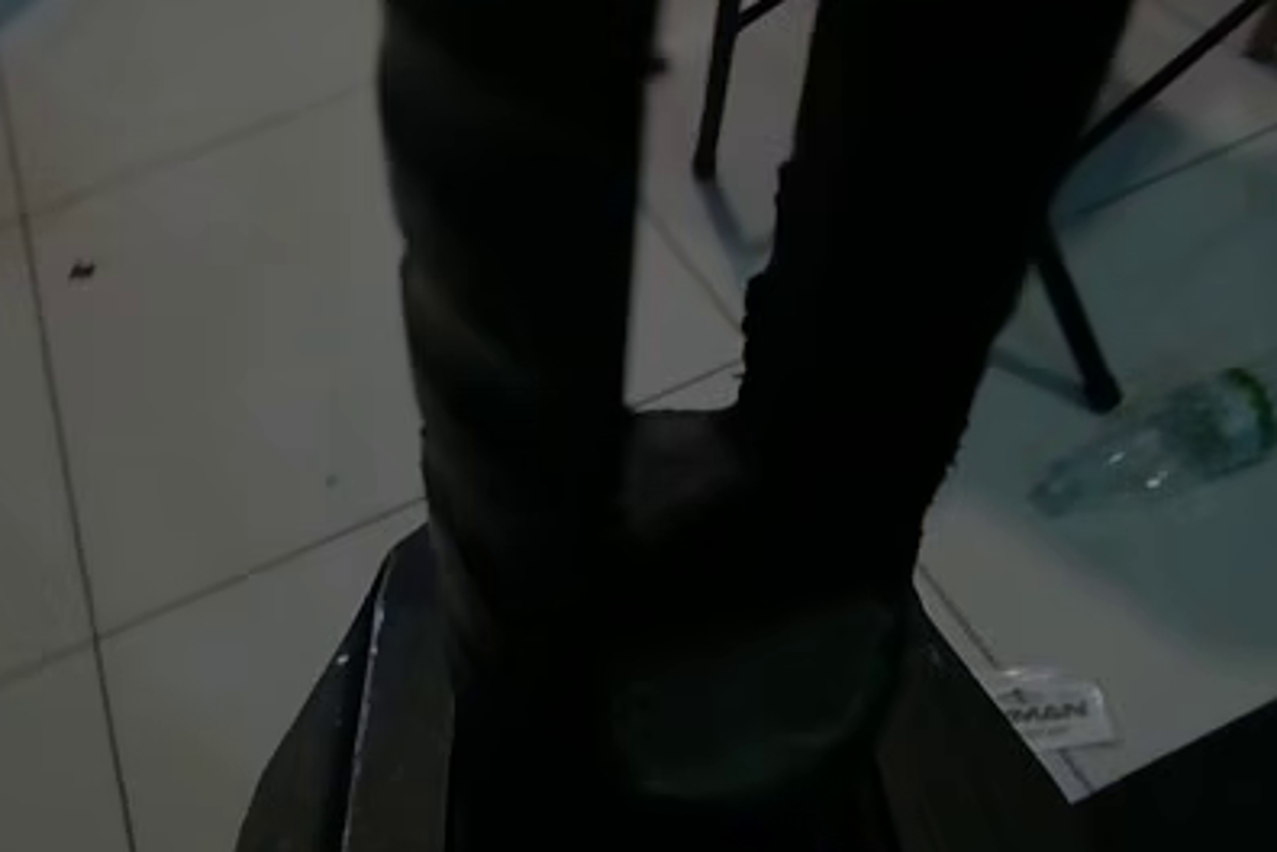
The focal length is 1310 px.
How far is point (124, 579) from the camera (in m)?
0.95
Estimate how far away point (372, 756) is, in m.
0.07
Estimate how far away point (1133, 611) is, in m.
0.81
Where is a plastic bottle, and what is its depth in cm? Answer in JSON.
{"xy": [1178, 440], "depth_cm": 88.2}
